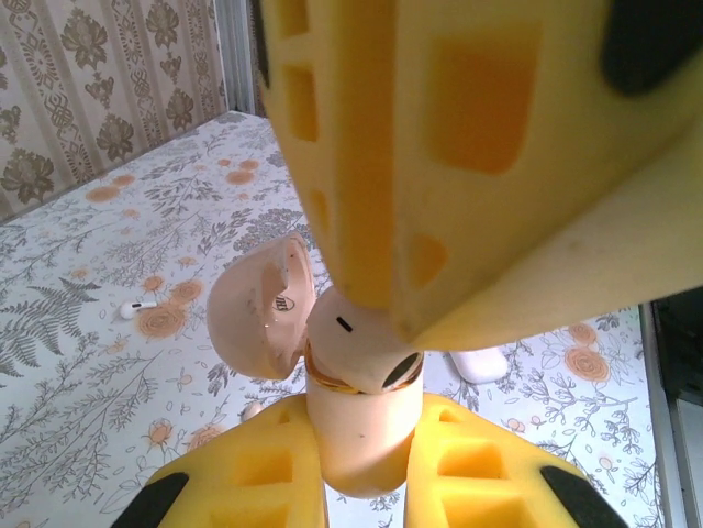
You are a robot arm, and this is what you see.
Query: Seen from the camera, which is farther off, the spot at (208, 54) or the open case @ (354, 447)?
Result: the spot at (208, 54)
Query: Need to know if the table @ (77, 380) is further from the camera than the earbud @ (354, 336).
Result: yes
Query: Pick the farther one: the spot at (11, 391) or the spot at (302, 295).
Result: the spot at (11, 391)
Query: Range to the spot at (178, 341)?
Result: 0.386 m
Query: what's the real distance the open case @ (354, 447) to the earbud @ (354, 336)
Result: 0.023 m
